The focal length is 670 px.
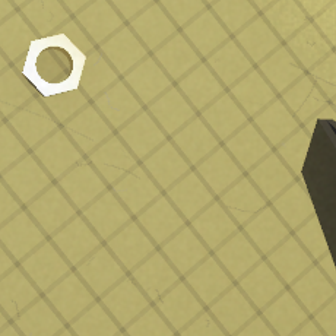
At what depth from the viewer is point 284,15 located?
210 millimetres

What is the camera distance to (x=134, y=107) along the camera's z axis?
0.200 m

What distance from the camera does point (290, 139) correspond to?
0.213 m

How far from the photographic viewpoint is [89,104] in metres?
0.197

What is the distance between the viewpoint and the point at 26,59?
183mm

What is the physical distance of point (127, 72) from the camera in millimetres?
199

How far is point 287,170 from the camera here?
213 mm

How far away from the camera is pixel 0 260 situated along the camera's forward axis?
0.193 meters

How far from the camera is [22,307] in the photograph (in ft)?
0.641
